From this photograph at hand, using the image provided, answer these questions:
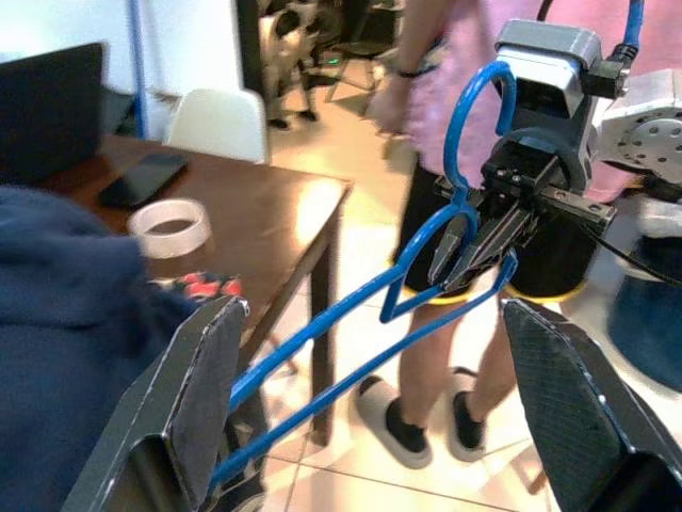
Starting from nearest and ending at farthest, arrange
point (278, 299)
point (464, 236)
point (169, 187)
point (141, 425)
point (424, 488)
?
point (141, 425), point (464, 236), point (278, 299), point (169, 187), point (424, 488)

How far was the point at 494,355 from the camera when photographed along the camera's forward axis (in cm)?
93.5

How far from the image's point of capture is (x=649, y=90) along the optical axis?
0.280 m

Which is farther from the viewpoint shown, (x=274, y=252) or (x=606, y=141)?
(x=274, y=252)

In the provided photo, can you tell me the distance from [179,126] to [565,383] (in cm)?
101.4

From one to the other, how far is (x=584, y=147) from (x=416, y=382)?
777 mm

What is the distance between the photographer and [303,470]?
99.8cm

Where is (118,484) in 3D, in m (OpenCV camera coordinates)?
(-0.032, 0.033, 0.062)

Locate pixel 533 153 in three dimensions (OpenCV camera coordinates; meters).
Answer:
(0.110, -0.058, 0.252)

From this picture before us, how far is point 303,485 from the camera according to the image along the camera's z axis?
3.191 feet

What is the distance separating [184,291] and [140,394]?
42.6 centimetres

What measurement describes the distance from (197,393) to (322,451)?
1056 mm

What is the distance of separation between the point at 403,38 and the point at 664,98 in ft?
1.421

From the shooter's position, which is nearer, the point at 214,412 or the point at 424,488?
the point at 214,412

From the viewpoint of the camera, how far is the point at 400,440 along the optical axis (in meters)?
1.032

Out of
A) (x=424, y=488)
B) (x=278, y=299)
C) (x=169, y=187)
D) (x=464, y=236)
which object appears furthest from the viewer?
(x=424, y=488)

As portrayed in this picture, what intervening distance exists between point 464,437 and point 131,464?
44.12 inches

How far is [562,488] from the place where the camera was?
8.3cm

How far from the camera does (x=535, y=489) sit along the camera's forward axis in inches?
38.85

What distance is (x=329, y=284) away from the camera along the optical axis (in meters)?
0.731

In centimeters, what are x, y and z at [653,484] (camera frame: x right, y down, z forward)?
(4.6, 3.4, 6.5)

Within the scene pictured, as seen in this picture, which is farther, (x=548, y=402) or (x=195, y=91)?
(x=195, y=91)

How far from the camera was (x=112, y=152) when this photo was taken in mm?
803
